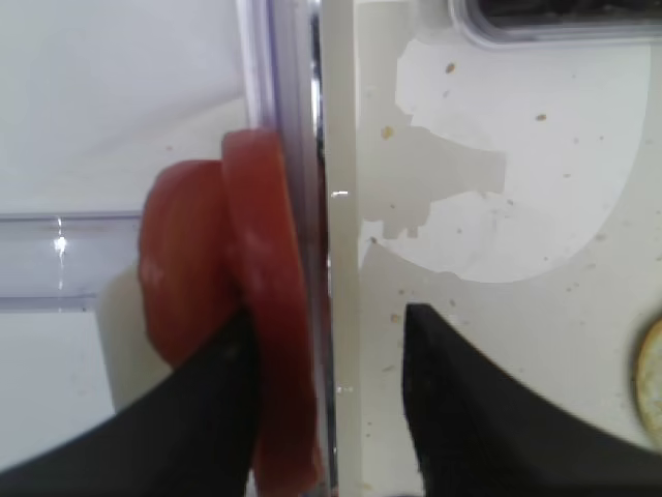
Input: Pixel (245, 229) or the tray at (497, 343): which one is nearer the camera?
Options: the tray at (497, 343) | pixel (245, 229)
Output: pixel (245, 229)
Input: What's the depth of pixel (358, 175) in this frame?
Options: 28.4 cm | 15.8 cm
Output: 15.8 cm
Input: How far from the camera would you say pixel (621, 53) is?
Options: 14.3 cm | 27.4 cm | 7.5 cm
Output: 14.3 cm
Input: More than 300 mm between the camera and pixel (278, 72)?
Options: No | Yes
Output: No
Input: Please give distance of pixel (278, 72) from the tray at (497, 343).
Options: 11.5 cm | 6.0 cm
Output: 11.5 cm
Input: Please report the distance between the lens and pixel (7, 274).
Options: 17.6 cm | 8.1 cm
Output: 17.6 cm
